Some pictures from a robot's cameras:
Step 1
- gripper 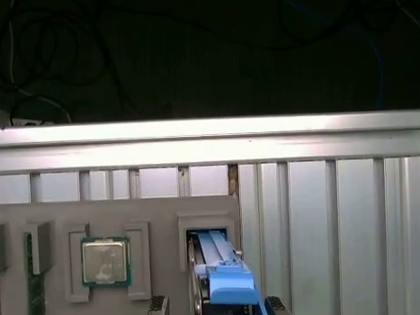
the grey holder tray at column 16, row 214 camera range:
10.4 inches
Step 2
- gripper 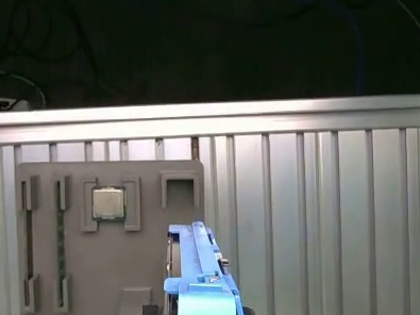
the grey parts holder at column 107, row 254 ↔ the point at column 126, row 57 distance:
36.1 inches
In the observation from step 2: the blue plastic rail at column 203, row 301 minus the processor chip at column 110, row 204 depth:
-12.4 inches
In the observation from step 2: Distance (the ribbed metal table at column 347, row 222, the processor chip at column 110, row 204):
10.5 inches
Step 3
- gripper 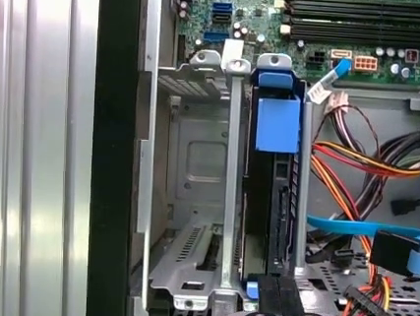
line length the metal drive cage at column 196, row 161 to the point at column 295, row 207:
6.4 inches
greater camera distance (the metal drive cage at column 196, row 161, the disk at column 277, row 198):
the metal drive cage
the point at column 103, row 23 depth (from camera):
7.1 inches
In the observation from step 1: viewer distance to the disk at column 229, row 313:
5.1 inches
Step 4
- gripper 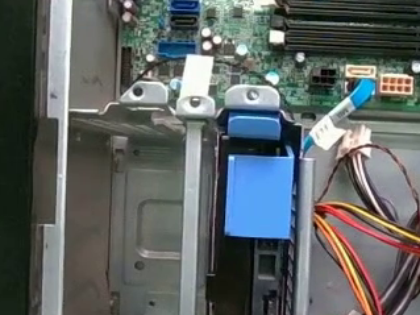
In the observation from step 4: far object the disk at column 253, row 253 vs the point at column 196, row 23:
the point at column 196, row 23
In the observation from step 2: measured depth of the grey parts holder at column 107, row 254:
17.9 inches
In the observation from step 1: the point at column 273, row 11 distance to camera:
44.2 inches
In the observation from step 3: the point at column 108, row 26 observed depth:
7.1 inches
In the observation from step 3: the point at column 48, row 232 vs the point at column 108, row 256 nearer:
the point at column 108, row 256
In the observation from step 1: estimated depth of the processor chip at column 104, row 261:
10.1 inches
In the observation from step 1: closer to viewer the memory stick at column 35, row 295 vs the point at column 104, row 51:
the memory stick at column 35, row 295
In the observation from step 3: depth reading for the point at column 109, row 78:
7.1 inches
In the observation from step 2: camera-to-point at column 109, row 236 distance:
17.9 inches
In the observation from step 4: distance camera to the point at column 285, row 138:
6.6 inches
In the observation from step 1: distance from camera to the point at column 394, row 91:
45.2 inches
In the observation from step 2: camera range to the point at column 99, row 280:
17.9 inches
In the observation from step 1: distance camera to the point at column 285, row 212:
11.3 inches
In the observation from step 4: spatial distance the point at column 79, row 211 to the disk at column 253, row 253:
4.5 inches
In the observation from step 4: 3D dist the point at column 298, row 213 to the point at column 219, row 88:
5.8 inches
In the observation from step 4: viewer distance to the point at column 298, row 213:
6.9 inches
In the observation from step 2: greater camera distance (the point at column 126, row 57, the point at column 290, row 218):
the point at column 126, row 57
